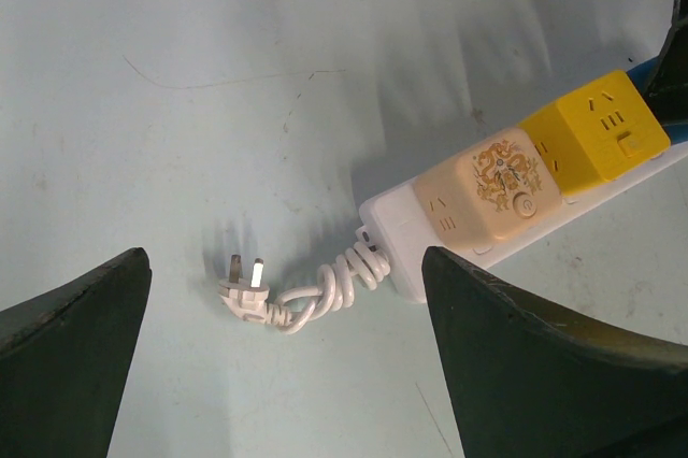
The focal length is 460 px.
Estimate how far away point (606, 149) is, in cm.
28.0
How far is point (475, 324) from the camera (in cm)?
10.7
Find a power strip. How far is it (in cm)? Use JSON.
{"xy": [396, 231], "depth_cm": 31.4}
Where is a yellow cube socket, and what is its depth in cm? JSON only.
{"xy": [596, 132], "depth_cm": 28.1}
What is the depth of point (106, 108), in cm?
33.0
